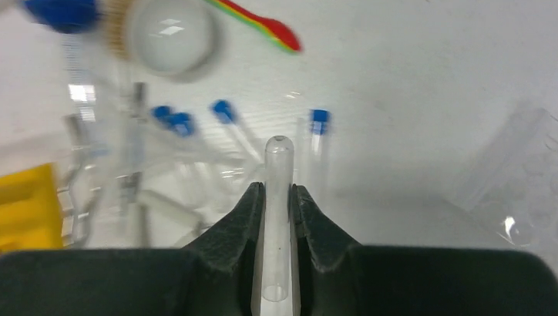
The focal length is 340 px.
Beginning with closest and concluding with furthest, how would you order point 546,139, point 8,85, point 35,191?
point 546,139
point 35,191
point 8,85

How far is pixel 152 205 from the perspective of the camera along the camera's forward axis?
10.81 inches

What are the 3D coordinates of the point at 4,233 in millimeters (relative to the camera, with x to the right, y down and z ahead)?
(-231, 64, 283)

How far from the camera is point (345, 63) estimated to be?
0.248 meters

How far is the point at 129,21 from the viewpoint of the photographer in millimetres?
257

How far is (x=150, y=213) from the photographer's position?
276mm

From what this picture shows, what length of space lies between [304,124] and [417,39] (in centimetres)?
10.3

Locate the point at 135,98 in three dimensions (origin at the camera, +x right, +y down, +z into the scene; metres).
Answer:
(-0.119, -0.050, 0.277)

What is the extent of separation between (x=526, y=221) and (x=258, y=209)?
215 mm

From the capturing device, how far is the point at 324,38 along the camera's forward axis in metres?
0.251

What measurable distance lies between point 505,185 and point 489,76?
7.7cm

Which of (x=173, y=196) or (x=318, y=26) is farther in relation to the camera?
(x=173, y=196)

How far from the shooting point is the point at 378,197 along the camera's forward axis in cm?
24.5

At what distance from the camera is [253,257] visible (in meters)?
0.079

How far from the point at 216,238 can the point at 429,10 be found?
0.769 feet

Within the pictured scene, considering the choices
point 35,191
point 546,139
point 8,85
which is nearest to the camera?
point 546,139

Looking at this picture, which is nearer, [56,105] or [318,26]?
[318,26]

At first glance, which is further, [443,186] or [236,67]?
[236,67]

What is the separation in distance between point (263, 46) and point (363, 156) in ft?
0.374

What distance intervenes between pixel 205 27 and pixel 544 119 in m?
0.249

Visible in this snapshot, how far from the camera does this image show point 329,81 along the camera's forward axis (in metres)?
0.250

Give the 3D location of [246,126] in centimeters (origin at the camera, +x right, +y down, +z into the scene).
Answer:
(-2.5, -2.5, 26.2)

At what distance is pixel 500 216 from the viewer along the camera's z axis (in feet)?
0.756
